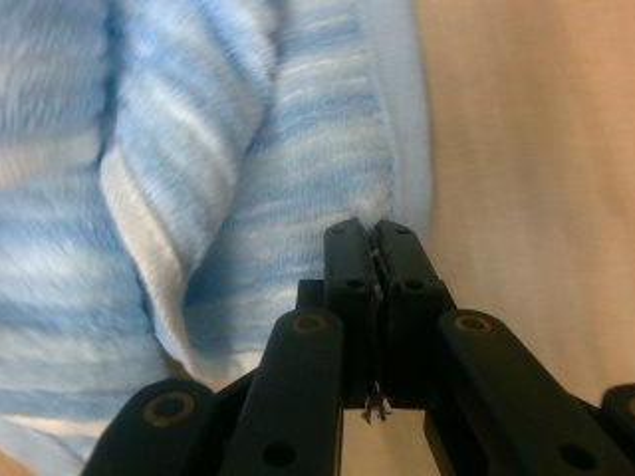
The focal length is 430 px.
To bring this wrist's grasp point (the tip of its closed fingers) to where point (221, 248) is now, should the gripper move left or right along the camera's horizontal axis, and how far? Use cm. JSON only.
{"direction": "left", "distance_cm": 3.7}

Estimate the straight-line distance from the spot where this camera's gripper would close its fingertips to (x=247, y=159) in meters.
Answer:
0.039

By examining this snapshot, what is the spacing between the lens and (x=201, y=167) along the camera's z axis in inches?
4.05

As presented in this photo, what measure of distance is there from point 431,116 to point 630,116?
0.198 feet

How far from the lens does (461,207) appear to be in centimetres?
12.9

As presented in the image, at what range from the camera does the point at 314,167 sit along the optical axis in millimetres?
110

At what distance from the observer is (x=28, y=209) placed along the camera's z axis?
103mm

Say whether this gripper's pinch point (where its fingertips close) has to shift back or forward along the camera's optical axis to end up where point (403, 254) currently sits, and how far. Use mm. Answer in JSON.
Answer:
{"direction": "back", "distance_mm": 23}

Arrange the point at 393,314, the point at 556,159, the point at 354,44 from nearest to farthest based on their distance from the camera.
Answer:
the point at 393,314
the point at 354,44
the point at 556,159

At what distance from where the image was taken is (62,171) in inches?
4.07

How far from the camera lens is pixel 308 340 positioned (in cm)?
6.9

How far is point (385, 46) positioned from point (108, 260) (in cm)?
8.6

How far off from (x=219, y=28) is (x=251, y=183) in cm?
3.7

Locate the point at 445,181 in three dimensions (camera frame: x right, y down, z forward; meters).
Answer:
(0.038, -0.017, 0.127)

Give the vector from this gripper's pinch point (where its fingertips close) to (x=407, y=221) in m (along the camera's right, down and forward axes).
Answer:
(0.015, -0.011, 0.009)

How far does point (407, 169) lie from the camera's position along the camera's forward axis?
0.115 meters

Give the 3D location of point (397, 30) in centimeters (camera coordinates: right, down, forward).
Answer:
(1.9, -4.8, 10.0)

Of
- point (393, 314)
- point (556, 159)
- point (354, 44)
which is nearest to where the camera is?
point (393, 314)

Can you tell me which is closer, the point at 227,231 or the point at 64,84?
the point at 64,84

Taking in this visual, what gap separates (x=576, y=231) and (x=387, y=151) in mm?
71

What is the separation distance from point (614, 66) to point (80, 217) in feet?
0.499

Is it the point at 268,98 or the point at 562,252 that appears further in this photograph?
the point at 562,252

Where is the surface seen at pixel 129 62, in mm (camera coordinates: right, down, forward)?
(-43, -40, 98)

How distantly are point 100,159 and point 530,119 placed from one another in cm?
11.9

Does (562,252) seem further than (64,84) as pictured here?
Yes

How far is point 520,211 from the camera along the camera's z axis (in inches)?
5.15

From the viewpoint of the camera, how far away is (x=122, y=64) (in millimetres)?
99
